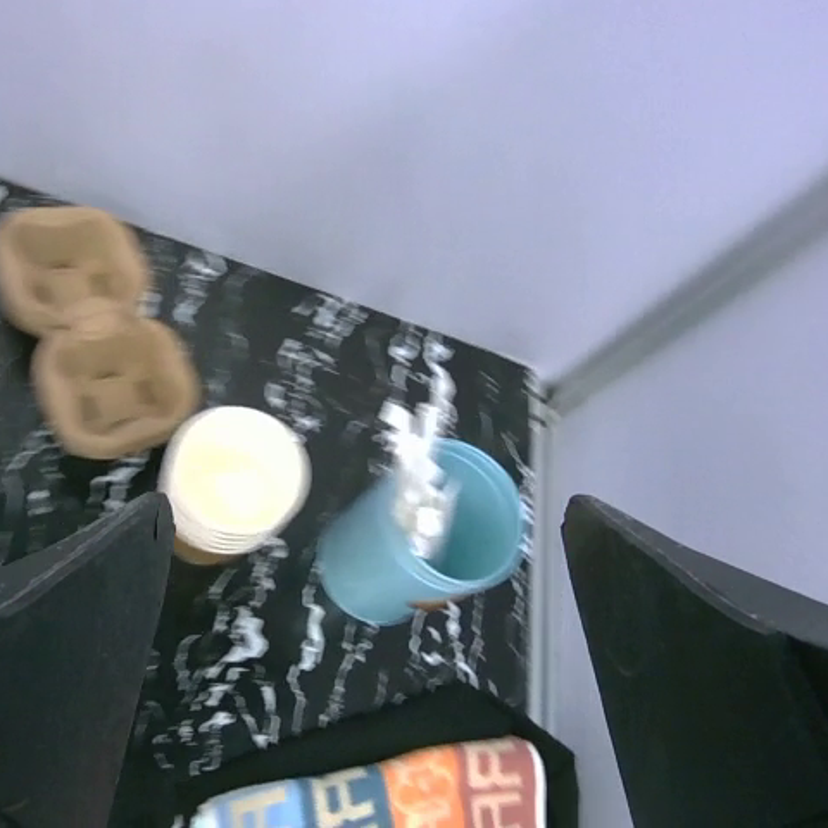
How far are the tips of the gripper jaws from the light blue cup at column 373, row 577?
Approx. 36.6 cm.
